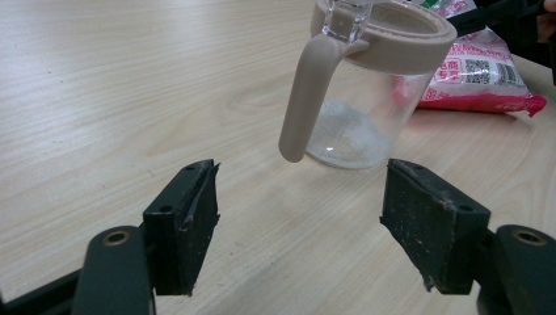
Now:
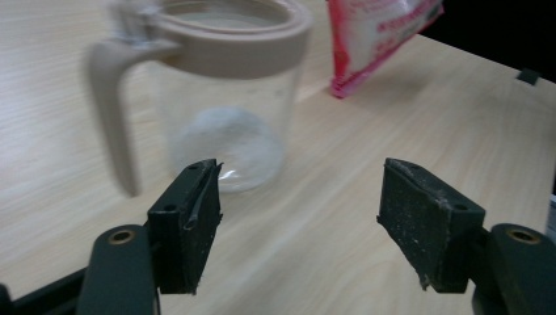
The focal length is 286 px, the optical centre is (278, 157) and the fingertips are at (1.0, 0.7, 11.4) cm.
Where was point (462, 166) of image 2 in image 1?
[545, 170]
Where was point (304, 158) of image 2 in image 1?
[405, 147]
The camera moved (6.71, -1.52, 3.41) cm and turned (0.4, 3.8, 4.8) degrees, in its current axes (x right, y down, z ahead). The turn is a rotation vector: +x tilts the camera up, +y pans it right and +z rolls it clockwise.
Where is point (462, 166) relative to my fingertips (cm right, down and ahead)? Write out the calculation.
In image 1: (545, 170)
Lens distortion: small
With the camera's turn undone = (545, 170) rotated by (-0.4, -3.8, -4.8) degrees = (512, 151)
Shift in x = 512 - 462 = 50 px
Pixels from centre = 512 - 278 = 234 px
Depth = (focal length × move right - pixels from centre × move ahead) / shift = (286 × 6.71 - 234 × 3.41) / 50 = (1919.06 - 797.94) / 50 = 1121.12 / 50 = 22.4 cm
Right of the camera ≈ 14.6 cm
Down from the camera ≈ 0.7 cm
Offset = (right, down, depth) - fingertips = (14.6, 0.7, 22.4) - (1.0, 0.7, 11.4) = (13.6, 0.0, 11.0) cm
If I closed now, would that point be between the fingertips? no
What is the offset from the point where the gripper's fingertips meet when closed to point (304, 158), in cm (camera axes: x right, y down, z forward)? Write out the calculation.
In image 1: (405, 147)
Lens distortion: small
With the camera's turn undone = (405, 147) rotated by (-0.4, -3.8, -4.8) degrees = (382, 140)
Shift in x = 382 - 304 = 78 px
Pixels from centre = 382 - 278 = 104 px
Depth = (focal length × move right - pixels from centre × move ahead) / shift = (286 × 6.71 - 104 × 3.41) / 78 = (1919.06 - 354.64) / 78 = 1564.42 / 78 = 20.1 cm
Right of the camera = (x - centre x) × depth / focal length = (304 - 278) × 20.1 / 286 = 1.8 cm
Down from the camera = (y - centre y) × depth / focal length = (158 - 157) × 20.1 / 286 = 0.1 cm
Offset = (right, down, depth) - fingertips = (1.8, 0.1, 20.1) - (1.0, 0.7, 11.4) = (0.8, -0.6, 8.7) cm
If I closed now, would that point be between the fingertips? no
